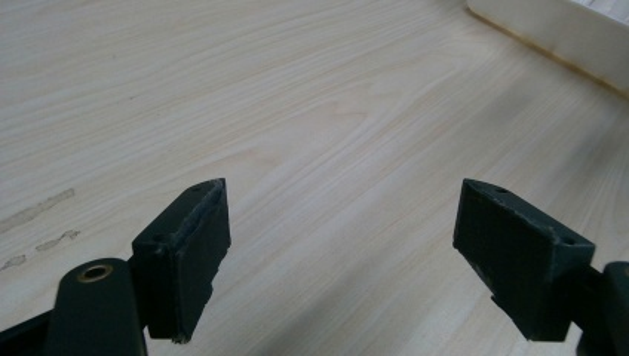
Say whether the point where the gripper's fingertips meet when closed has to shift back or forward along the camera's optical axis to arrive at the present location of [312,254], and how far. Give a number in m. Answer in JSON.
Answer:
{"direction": "forward", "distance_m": 0.057}

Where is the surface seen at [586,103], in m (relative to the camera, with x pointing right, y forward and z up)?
(0.237, 0.278, 0.065)

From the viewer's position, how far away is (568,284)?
68 mm

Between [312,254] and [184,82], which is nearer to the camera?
[312,254]

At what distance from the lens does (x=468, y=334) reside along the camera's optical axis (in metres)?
0.15

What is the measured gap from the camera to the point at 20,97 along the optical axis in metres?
0.21

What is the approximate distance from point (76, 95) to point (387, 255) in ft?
0.76

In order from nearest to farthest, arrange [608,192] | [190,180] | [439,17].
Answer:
[190,180], [608,192], [439,17]

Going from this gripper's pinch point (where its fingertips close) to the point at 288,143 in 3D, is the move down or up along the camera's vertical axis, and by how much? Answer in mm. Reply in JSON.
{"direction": "up", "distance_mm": 31}

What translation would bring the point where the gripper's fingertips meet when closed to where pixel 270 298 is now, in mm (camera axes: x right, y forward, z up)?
(-31, 42, -51)

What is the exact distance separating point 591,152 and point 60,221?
353mm

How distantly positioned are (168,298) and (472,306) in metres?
0.15

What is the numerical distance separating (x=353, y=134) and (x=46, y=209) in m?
0.19

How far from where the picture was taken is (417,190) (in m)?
0.20

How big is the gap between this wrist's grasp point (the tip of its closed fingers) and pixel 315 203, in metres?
0.08

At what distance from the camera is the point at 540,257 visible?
0.07m

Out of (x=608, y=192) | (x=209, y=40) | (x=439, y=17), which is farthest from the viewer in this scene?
(x=439, y=17)

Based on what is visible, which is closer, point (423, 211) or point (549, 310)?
point (549, 310)

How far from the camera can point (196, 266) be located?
2.94 inches

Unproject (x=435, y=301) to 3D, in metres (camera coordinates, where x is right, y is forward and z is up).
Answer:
(0.061, 0.162, -0.062)

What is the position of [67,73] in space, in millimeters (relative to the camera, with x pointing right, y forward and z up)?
(-180, 233, 77)

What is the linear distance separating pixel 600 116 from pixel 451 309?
234mm

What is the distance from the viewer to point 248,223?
17.8cm

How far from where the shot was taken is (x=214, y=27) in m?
0.29

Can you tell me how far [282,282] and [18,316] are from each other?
11.5 centimetres

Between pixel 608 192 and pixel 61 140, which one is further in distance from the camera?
pixel 608 192

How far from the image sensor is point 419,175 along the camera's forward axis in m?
0.21
